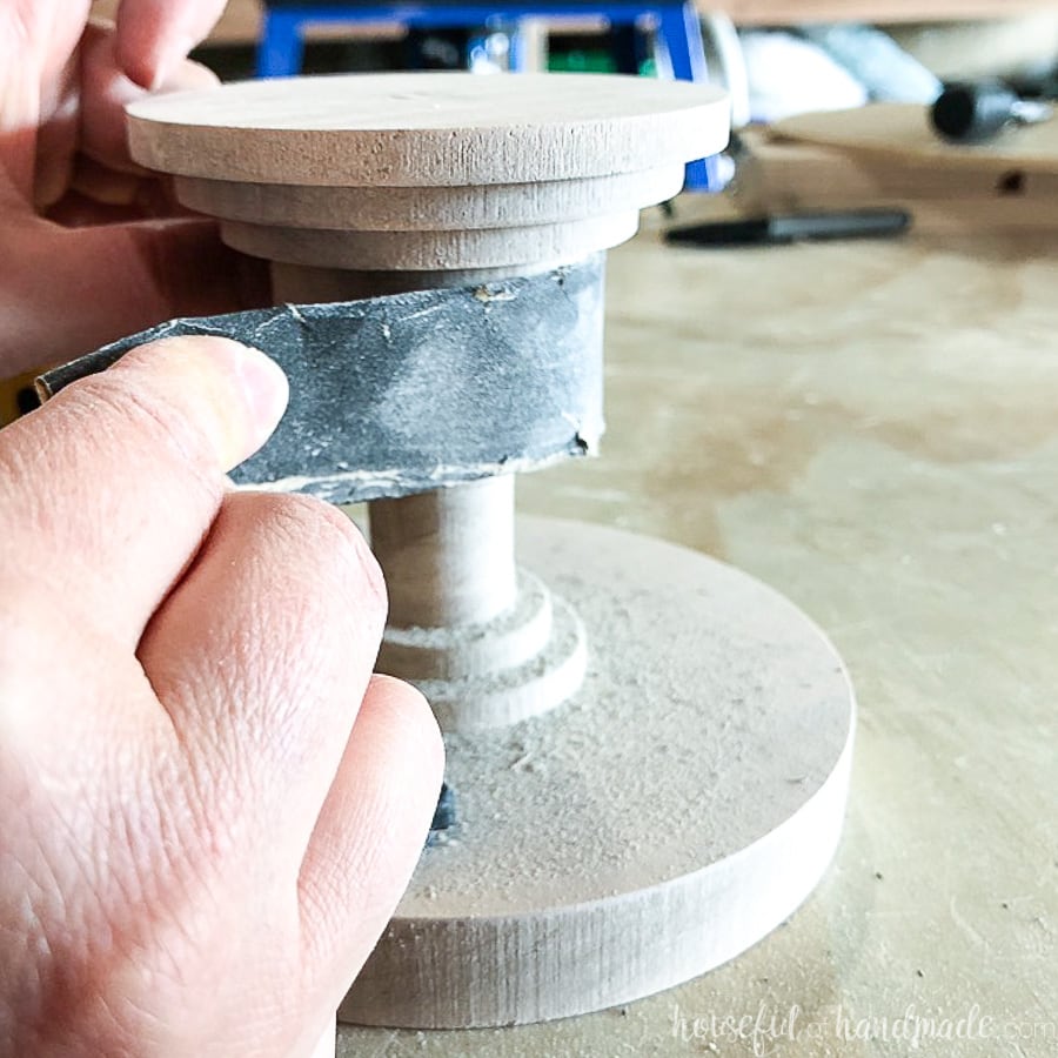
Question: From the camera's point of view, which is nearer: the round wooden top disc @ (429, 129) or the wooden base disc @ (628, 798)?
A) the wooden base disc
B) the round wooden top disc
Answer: B

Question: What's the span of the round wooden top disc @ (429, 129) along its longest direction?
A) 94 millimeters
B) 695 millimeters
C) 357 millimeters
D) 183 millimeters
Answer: A

